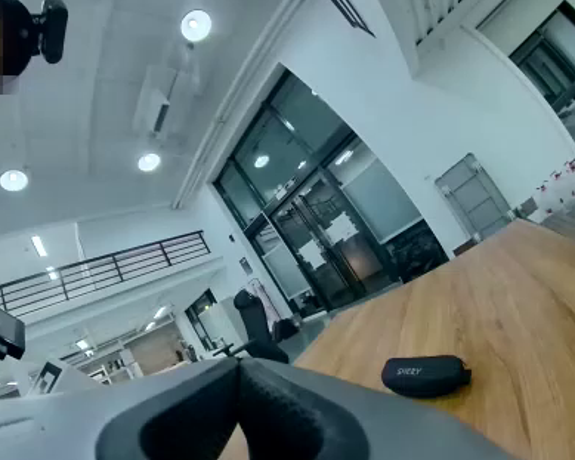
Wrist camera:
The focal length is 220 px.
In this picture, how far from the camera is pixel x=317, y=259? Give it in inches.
172.1
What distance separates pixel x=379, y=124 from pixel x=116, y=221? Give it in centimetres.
543.6
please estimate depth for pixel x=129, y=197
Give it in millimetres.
4536
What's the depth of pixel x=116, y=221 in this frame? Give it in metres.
4.213
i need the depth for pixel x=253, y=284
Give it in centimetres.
488.3
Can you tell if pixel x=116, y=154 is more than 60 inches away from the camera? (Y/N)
Y
